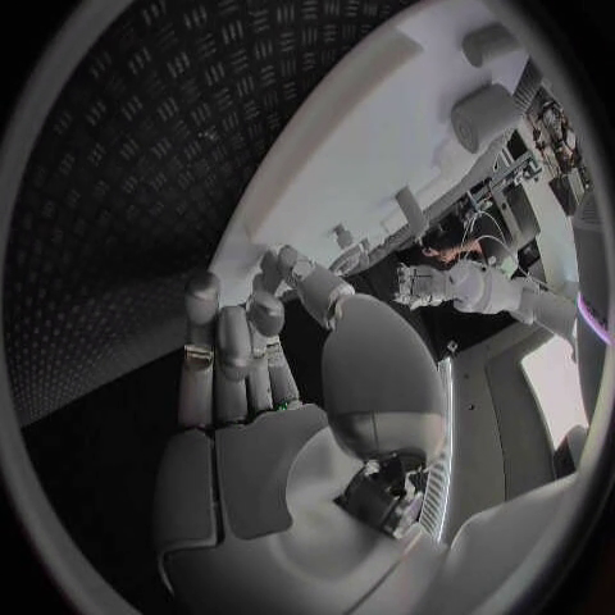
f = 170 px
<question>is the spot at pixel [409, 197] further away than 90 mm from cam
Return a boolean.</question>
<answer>true</answer>
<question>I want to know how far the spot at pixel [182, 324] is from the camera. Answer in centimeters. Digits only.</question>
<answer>15.9</answer>
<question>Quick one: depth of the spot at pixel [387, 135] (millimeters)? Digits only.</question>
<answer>64</answer>
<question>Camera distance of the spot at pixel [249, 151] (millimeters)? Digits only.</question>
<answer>63</answer>
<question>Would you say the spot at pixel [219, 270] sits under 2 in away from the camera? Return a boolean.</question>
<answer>false</answer>
